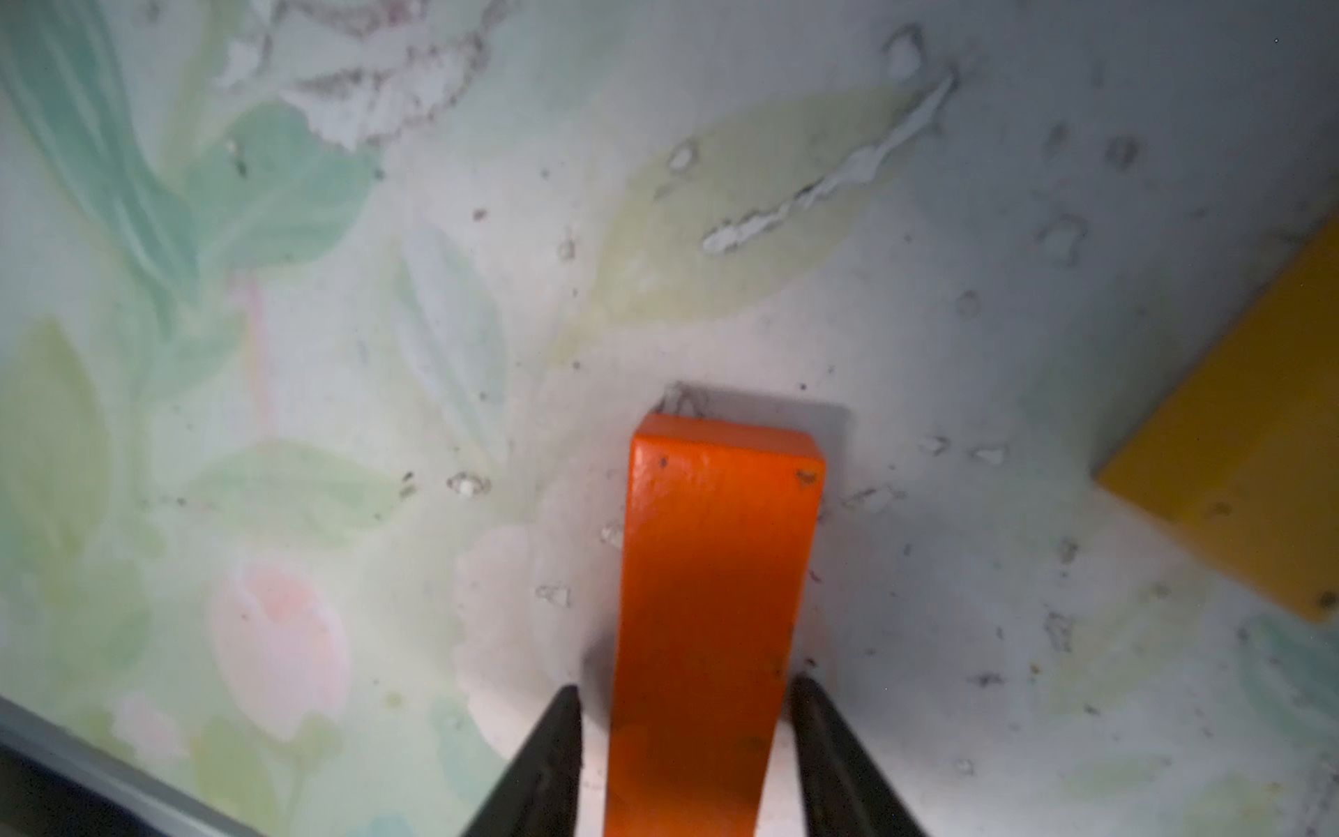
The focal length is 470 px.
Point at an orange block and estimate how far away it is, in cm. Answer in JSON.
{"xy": [713, 579], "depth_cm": 7.2}
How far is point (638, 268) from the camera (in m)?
0.075
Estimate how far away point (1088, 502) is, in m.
0.078
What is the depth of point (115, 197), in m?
0.080
